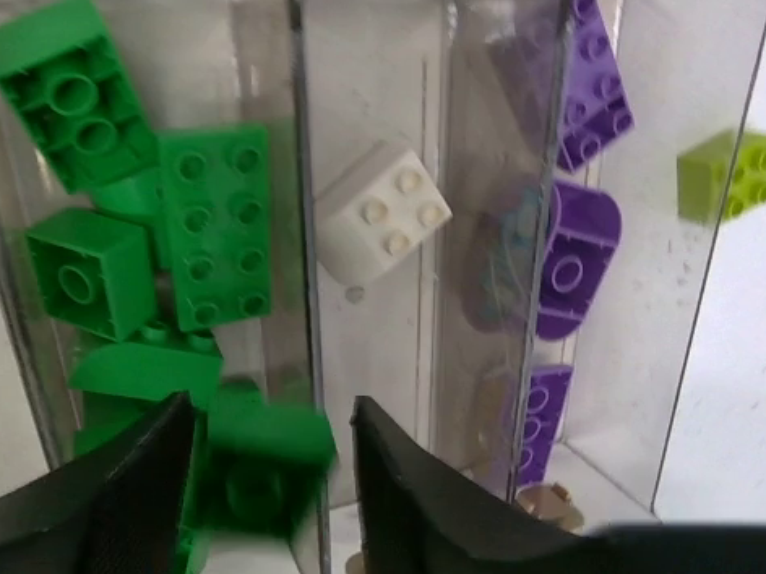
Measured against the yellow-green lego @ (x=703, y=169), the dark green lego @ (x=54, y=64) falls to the left in the image.
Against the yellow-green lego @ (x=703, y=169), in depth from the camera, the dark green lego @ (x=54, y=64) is closer.
